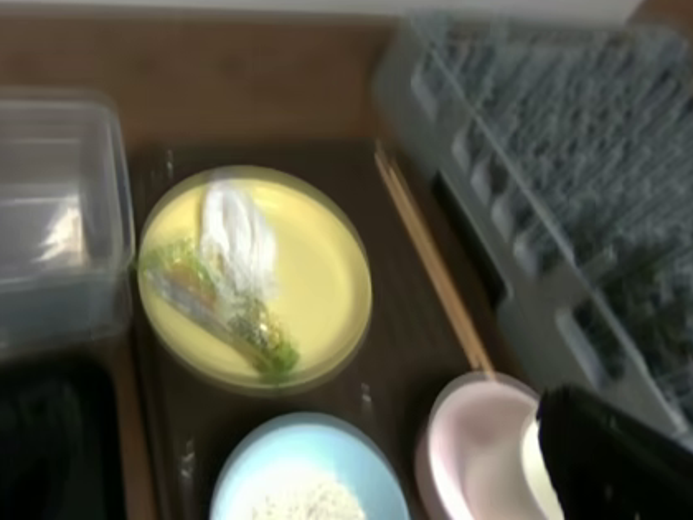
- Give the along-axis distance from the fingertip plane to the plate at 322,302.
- 29.4 cm
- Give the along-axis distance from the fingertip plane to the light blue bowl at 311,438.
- 17.3 cm
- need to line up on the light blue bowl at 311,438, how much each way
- 0.1 cm right, then 19.8 cm down
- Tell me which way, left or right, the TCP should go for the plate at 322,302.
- right
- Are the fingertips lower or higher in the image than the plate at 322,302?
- lower
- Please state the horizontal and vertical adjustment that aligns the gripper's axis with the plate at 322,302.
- 1.0 cm right, then 17.9 cm down
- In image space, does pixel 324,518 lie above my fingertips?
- no
